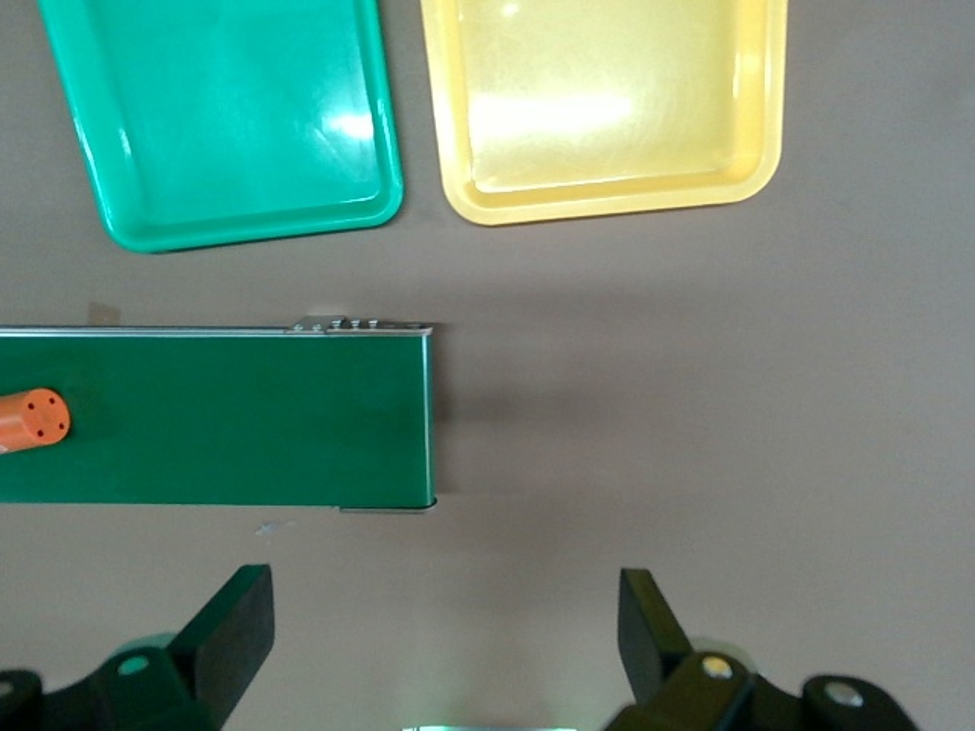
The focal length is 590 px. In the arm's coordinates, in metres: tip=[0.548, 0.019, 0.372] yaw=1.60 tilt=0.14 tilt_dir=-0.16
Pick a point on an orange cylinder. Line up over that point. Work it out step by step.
Orange cylinder: pixel (35, 418)
Going straight down, the gripper lands at: (486, 329)
Error right in the picture ~ -0.343 m
Error up in the picture ~ -0.047 m
Picture right, in the arm's axes = (cos(yaw), sin(yaw)) = (cos(1.60), sin(1.60)) = (-0.029, 1.000)
Picture up, in the arm's axes = (-sin(yaw), cos(yaw)) = (-1.000, -0.029)
Move = error right * picture right + error up * picture up = -0.343 * (-0.029, 1.000) + (-0.047) * (-1.000, -0.029) = (0.057, -0.342) m
Goal = tip + move = (0.548, 0.019) + (0.057, -0.342) = (0.605, -0.323) m
Length of the move = sqrt(0.057**2 + (-0.342)**2) = 0.347 m
Lined up before moving (within 0.02 m)? 0.347 >= 0.02, so no
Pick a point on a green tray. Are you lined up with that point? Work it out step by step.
Green tray: pixel (310, 414)
Going straight down, the gripper lands at: (486, 329)
Error right in the picture ~ -0.143 m
Error up in the picture ~ -0.057 m
Picture right, in the arm's axes = (cos(yaw), sin(yaw)) = (cos(1.60), sin(1.60)) = (-0.029, 1.000)
Picture up, in the arm's axes = (-sin(yaw), cos(yaw)) = (-1.000, -0.029)
Move = error right * picture right + error up * picture up = -0.143 * (-0.029, 1.000) + (-0.057) * (-1.000, -0.029) = (0.061, -0.141) m
Goal = tip + move = (0.548, 0.019) + (0.061, -0.141) = (0.609, -0.122) m
Length of the move = sqrt(0.061**2 + (-0.141)**2) = 0.154 m
Lined up (within 0.02 m)? 0.154 >= 0.02, so no
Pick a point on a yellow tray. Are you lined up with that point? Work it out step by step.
Yellow tray: pixel (581, 107)
Going straight down, the gripper lands at: (486, 329)
Error right in the picture ~ 0.078 m
Error up in the picture ~ 0.184 m
Picture right, in the arm's axes = (cos(yaw), sin(yaw)) = (cos(1.60), sin(1.60)) = (-0.029, 1.000)
Picture up, in the arm's axes = (-sin(yaw), cos(yaw)) = (-1.000, -0.029)
Move = error right * picture right + error up * picture up = 0.078 * (-0.029, 1.000) + 0.184 * (-1.000, -0.029) = (-0.186, 0.073) m
Goal = tip + move = (0.548, 0.019) + (-0.186, 0.073) = (0.362, 0.092) m
Length of the move = sqrt((-0.186)**2 + 0.073**2) = 0.200 m
Lined up (within 0.02 m)? 0.200 >= 0.02, so no
